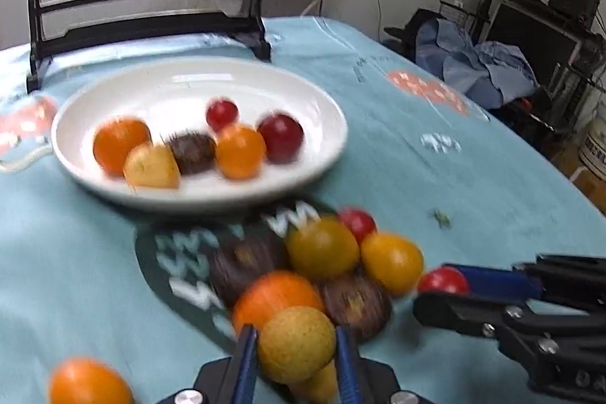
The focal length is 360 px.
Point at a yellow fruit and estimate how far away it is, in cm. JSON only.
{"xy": [296, 346], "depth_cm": 10.9}
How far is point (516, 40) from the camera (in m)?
1.110
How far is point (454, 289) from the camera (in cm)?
15.5
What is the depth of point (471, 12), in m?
1.266
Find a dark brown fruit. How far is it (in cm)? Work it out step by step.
Location: (357, 302)
Opposite edges: (328, 281), (385, 326)
Size in pixels = √((385 − 328)² + (326 − 281)²) = 73 px
True size ≈ 4.0 cm
Distance = focal length × true size / size in pixels = 360 × 4.0 / 73 = 19.7 cm
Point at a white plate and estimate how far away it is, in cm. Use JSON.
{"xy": [171, 94], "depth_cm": 33.9}
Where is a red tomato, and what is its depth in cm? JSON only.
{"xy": [443, 279], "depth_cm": 16.0}
